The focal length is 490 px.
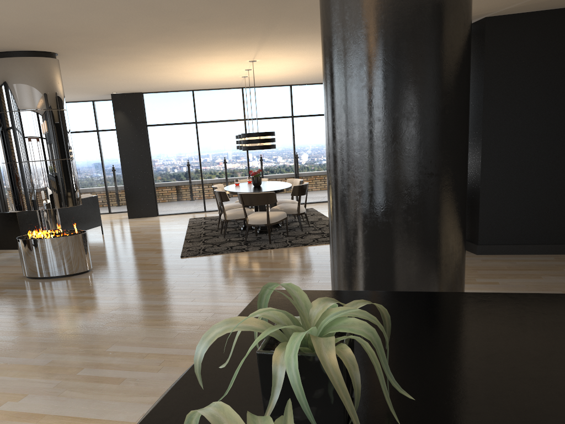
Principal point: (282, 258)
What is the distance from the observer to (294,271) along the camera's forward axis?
5879 mm

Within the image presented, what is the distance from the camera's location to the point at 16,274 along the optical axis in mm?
6654

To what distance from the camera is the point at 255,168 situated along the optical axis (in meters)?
11.4

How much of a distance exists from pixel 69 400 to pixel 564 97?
18.9 ft

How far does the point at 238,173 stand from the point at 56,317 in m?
7.17

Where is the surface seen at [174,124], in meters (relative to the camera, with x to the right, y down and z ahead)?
(-2.43, -3.00, 10.90)

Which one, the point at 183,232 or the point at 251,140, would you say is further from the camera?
the point at 183,232

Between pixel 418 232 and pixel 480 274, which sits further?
pixel 480 274

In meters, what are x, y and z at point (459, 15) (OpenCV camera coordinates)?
(0.86, -1.18, 2.37)

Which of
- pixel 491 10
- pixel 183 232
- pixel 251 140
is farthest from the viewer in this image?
pixel 183 232

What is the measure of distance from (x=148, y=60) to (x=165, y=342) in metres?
4.53

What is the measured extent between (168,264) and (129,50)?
274 centimetres

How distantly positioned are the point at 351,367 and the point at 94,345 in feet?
12.2

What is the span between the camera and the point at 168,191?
11271 millimetres

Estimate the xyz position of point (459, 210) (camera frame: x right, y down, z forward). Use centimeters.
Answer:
(96, -26, 264)

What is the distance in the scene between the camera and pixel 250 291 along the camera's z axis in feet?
17.1

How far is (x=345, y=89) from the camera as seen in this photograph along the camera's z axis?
7.65 ft

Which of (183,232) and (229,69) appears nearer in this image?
(229,69)

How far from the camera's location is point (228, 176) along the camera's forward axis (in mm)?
11373

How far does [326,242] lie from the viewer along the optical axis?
7267 millimetres

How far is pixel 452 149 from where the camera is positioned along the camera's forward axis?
2.49m

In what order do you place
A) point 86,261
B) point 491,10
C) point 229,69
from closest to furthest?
point 491,10 → point 86,261 → point 229,69

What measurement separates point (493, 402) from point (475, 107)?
18.6ft
